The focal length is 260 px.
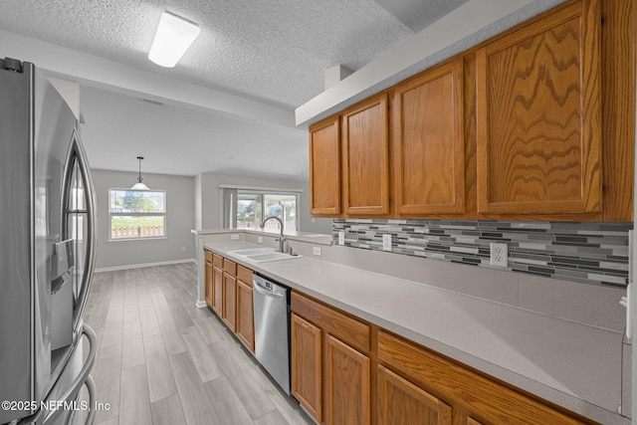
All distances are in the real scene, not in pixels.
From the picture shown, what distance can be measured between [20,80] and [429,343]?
1.39 meters

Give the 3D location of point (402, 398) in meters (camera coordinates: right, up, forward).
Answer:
(0.34, -0.76, 1.07)

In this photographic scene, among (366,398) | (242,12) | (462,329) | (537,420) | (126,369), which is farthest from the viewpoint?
(126,369)

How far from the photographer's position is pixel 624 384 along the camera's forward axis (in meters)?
0.61

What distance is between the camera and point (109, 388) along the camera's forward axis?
201 centimetres

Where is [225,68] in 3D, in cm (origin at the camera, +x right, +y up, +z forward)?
(-77, 119, 216)

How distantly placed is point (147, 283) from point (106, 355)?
2.79m

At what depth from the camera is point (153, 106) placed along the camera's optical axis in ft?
9.72

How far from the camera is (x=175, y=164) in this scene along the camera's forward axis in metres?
5.62

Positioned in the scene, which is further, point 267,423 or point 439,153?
point 267,423

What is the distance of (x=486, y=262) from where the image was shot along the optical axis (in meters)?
1.34

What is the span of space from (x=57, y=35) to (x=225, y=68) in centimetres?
105

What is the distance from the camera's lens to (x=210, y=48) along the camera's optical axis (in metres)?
1.86

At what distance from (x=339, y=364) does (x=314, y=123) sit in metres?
1.74

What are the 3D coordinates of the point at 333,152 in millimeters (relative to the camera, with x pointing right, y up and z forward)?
(117, 453, 1979)

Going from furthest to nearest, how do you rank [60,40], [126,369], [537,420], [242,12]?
1. [126,369]
2. [60,40]
3. [242,12]
4. [537,420]

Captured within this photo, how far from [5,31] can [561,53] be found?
301 cm

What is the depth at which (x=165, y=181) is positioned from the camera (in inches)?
265

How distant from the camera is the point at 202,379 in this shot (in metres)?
2.10

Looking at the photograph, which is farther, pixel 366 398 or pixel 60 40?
pixel 60 40

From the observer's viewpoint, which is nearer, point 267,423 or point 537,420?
point 537,420

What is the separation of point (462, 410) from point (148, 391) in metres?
2.19

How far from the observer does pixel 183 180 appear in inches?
276
